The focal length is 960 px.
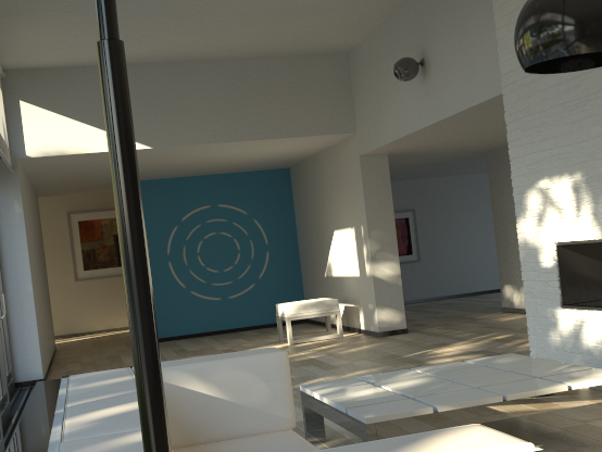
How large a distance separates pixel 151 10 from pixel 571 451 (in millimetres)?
5224

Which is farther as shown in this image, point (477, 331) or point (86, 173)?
point (86, 173)

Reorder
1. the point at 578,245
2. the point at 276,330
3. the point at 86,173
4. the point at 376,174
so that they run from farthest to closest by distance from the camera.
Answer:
1. the point at 276,330
2. the point at 86,173
3. the point at 376,174
4. the point at 578,245

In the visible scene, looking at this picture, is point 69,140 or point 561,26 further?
point 69,140

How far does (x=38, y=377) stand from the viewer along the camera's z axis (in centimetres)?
948

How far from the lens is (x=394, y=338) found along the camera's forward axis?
9.94m

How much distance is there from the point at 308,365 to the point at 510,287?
385 centimetres

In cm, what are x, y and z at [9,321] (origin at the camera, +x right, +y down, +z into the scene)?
(-279, 92, 945)

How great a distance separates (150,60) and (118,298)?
7.82 m

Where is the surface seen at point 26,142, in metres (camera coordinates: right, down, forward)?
(-2.64, -0.80, 9.57)

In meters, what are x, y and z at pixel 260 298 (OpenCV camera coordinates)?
(-0.56, 1.01, 13.47)

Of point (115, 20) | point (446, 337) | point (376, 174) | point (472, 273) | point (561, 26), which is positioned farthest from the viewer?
point (472, 273)

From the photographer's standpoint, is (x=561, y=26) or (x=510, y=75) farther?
(x=510, y=75)

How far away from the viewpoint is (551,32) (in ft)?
7.09

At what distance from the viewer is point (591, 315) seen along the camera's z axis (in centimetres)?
549

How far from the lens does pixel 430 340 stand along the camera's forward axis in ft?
30.6

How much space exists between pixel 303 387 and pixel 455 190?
10808 mm

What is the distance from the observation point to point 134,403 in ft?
8.27

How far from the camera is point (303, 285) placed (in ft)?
44.5

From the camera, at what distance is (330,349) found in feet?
31.5

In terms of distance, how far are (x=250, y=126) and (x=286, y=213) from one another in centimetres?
367

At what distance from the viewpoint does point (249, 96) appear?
10.1m

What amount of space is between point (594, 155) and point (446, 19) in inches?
105
